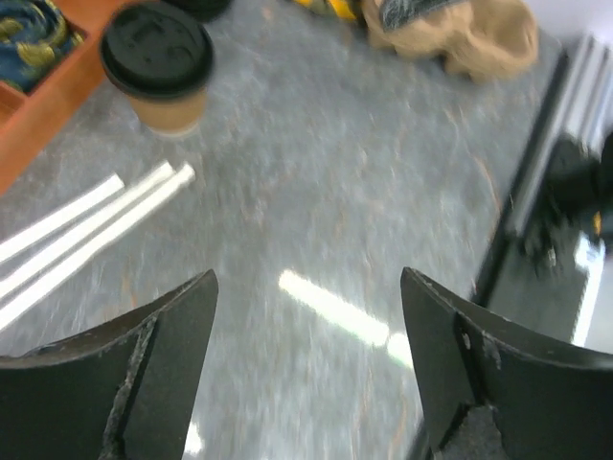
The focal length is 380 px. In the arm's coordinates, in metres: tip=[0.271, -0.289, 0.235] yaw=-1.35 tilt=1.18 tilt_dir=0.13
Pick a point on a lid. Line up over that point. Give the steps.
Lid: pixel (158, 48)
Going straight down, the gripper lands at: (262, 317)
Offset right in the picture ≈ -0.098 m
Offset up in the picture ≈ 0.195 m
Picture right, in the arm's axes = (cos(yaw), sin(yaw)) = (cos(-1.35), sin(-1.35)) = (0.219, -0.976)
Picture up, in the arm's axes = (-sin(yaw), cos(yaw)) = (0.976, 0.219)
Move = offset right × picture right + offset up × picture up = -0.098 × (0.219, -0.976) + 0.195 × (0.976, 0.219) = (0.169, 0.138) m
New position = tip + move = (0.271, -0.289) + (0.169, 0.138) = (0.440, -0.151) m
Length of the move = √(0.169² + 0.138²) = 0.218 m
Lined up before the move (within 0.02 m)? 0.218 ≥ 0.02, so no
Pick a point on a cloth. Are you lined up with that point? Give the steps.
Cloth: pixel (36, 37)
Going straight down, the gripper lands at: (262, 317)
Offset right in the picture ≈ -0.207 m
Offset up in the picture ≈ 0.226 m
Picture right, in the arm's axes = (cos(yaw), sin(yaw)) = (cos(-1.35), sin(-1.35)) = (0.219, -0.976)
Picture up, in the arm's axes = (-sin(yaw), cos(yaw)) = (0.976, 0.219)
Move = offset right × picture right + offset up × picture up = -0.207 × (0.219, -0.976) + 0.226 × (0.976, 0.219) = (0.175, 0.252) m
New position = tip + move = (0.271, -0.289) + (0.175, 0.252) = (0.446, -0.037) m
Length of the move = √(0.175² + 0.252²) = 0.307 m
Lined up (within 0.02 m)? 0.307 ≥ 0.02, so no
